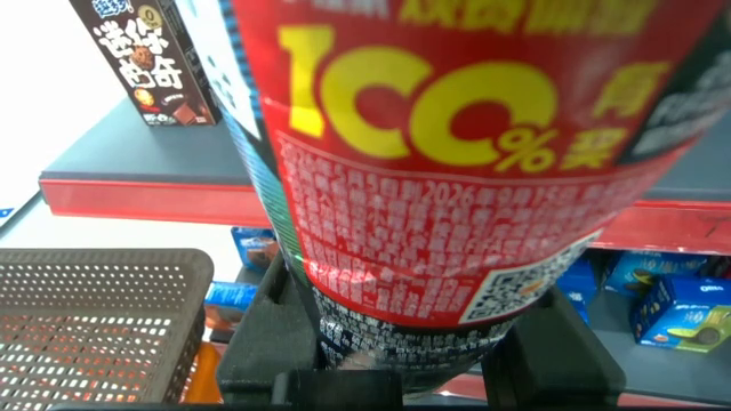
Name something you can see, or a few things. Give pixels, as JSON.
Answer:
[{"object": "red can", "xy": [458, 148]}]

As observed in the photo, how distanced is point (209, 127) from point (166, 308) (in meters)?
0.197

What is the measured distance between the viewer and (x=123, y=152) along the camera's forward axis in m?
0.379

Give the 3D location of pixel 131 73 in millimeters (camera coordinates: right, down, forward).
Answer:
(-229, -135, 362)

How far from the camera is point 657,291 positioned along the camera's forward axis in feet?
1.660

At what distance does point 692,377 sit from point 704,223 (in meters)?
0.386

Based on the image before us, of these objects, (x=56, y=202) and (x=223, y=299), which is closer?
(x=56, y=202)

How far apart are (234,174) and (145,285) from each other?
15.6 centimetres

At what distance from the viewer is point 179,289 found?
37.1 cm

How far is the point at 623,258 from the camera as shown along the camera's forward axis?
53.6cm

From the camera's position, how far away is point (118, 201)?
14.66 inches

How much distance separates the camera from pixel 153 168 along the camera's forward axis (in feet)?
1.183

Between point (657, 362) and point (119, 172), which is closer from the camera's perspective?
point (119, 172)

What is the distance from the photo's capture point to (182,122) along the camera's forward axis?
39.4 centimetres

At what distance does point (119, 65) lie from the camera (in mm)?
359

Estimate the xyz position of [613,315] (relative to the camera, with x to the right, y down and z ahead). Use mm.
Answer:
(378, 159, 561)

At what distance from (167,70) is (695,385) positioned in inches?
29.82
